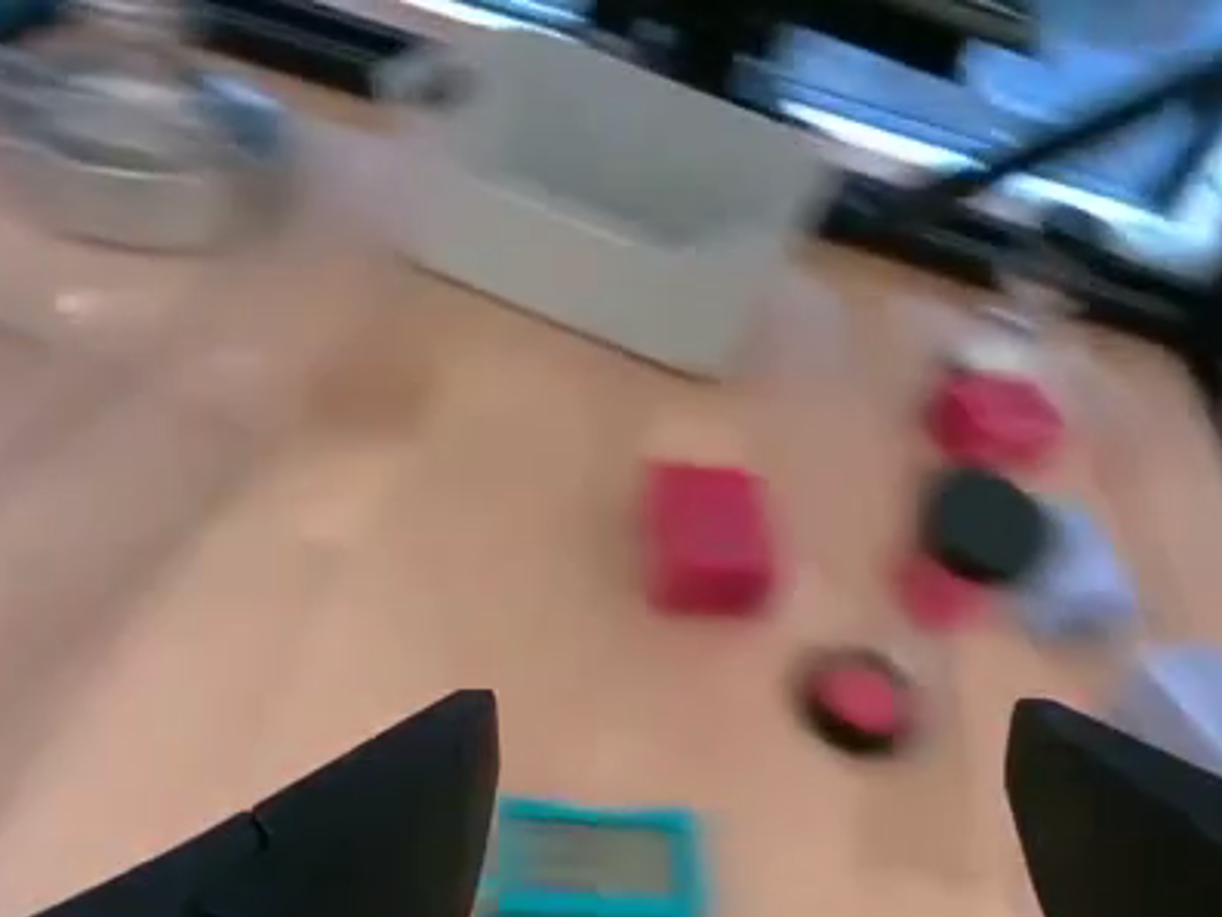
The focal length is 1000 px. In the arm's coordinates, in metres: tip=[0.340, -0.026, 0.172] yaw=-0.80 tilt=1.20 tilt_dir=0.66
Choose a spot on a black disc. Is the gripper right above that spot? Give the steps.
Black disc: at (986, 524)
Spot straight below the gripper: below the image
Gap right in the image ≈ 0.110 m
Gap up in the image ≈ 0.155 m
Image right, in the arm's axes = (cos(yaw), sin(yaw)) = (cos(-0.80), sin(-0.80)) = (0.697, -0.717)
Image up, in the arm's axes = (-sin(yaw), cos(yaw)) = (0.717, 0.697)
Move = gap right × image right + gap up × image up = 0.110 × (0.697, -0.717) + 0.155 × (0.717, 0.697) = (0.188, 0.029) m
Target = tip + move = (0.340, -0.026) + (0.188, 0.029) = (0.528, 0.003) m
Length of the move = √(0.188² + 0.029²) = 0.190 m
Lined up (within 0.02 m)? 0.190 ≥ 0.02, so no
